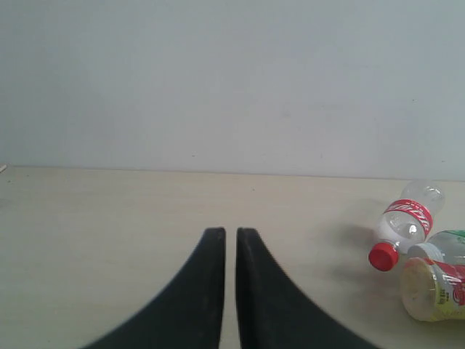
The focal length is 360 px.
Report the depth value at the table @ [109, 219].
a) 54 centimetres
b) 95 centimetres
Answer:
a)
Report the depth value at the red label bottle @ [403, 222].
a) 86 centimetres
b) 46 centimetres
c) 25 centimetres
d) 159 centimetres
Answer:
b)
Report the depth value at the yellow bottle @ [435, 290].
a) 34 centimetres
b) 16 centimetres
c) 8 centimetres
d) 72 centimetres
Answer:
a)
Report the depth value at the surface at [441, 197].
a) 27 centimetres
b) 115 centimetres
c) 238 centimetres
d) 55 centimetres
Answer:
d)
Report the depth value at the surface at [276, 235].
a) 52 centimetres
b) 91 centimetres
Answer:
a)
